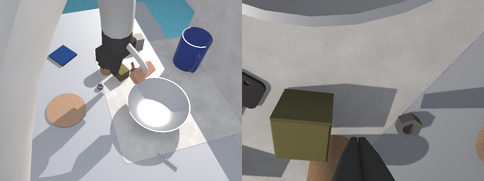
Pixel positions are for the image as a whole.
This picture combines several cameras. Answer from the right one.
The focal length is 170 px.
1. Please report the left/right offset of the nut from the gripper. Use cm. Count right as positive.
5
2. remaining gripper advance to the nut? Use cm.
3
